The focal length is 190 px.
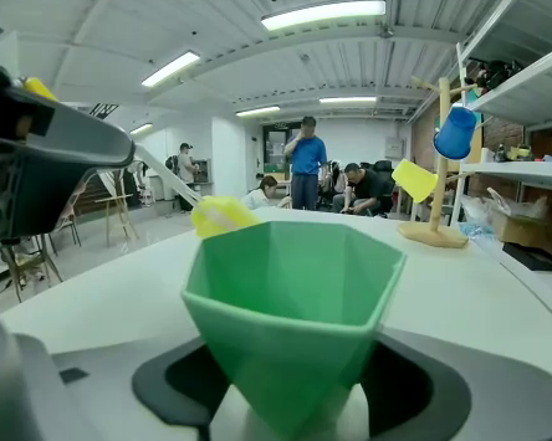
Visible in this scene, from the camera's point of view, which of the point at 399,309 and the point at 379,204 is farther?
the point at 379,204

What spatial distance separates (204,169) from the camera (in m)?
4.580

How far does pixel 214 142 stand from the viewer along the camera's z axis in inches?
175.16

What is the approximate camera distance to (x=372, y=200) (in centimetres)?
220.0

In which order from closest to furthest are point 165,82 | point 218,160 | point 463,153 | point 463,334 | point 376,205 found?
point 463,334
point 463,153
point 376,205
point 165,82
point 218,160

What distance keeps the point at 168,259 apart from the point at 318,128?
544.3 cm

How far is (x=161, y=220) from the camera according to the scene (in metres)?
3.832

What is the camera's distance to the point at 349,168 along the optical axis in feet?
7.184

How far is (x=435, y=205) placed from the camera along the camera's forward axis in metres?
0.303

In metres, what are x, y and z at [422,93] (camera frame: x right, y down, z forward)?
(2.943, -2.750, 2.822)

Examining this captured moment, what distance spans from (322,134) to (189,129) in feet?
11.570

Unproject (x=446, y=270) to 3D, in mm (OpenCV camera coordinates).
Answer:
(236, 67, 191)

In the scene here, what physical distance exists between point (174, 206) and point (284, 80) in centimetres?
395.6

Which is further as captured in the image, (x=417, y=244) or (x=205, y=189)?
(x=205, y=189)

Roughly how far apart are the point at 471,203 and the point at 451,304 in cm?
140.6

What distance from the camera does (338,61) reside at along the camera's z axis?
2.550 meters

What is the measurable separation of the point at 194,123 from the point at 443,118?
5.318m

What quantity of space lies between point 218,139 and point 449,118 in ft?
16.537

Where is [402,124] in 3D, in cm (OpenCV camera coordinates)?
(326.8, -263.1, 404.8)

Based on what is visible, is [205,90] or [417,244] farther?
[205,90]

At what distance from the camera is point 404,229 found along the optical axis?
34.3cm

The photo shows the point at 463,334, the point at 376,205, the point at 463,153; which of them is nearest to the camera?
the point at 463,334

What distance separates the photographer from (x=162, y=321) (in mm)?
144
